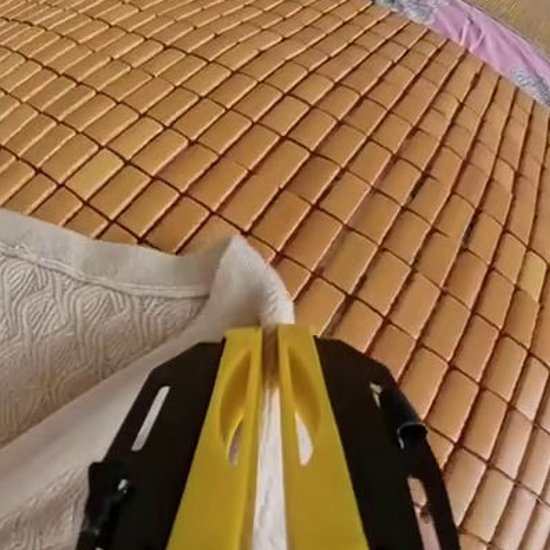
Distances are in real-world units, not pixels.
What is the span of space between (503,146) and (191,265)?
0.325 m

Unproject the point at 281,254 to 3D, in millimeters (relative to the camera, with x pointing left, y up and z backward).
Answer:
(-4, 13, -247)

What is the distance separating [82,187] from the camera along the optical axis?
0.822ft

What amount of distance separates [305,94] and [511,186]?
7.95 inches

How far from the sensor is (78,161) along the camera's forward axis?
0.854 feet

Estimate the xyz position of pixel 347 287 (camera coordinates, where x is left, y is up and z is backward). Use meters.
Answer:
(-0.045, -0.007, -0.243)

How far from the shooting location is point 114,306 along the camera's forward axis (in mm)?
209

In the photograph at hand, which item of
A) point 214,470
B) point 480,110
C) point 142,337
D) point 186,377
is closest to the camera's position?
point 214,470

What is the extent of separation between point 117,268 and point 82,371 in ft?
0.207

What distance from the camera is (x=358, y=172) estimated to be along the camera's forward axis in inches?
11.39

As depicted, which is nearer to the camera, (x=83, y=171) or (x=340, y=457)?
(x=340, y=457)

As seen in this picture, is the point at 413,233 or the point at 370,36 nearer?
the point at 413,233

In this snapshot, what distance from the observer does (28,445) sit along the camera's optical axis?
0.538 feet

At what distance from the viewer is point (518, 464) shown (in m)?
0.205

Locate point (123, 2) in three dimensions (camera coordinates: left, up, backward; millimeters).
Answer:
(168, 316, -371)

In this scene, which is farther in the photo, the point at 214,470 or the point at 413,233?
the point at 413,233

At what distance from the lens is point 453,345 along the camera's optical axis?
0.236 metres

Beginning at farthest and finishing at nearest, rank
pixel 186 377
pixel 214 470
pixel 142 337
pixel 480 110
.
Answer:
pixel 480 110 > pixel 142 337 > pixel 186 377 > pixel 214 470

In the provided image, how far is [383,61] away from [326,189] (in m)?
0.199

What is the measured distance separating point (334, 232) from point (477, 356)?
0.127 meters

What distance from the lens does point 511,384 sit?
0.230 m

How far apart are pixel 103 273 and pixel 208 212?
0.258 feet

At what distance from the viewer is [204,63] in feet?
1.074
